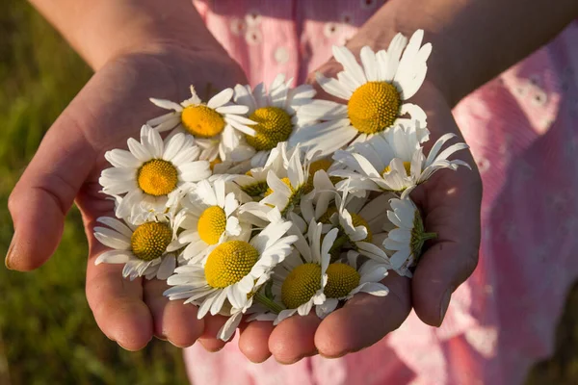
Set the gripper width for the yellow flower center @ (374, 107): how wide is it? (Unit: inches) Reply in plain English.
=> I'd say 0.7 in.
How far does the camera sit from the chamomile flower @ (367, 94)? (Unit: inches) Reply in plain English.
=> The chamomile flower @ (367, 94) sits about 14.0 in away.
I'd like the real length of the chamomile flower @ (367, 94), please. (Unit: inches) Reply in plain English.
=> Looks like 2.1 in.
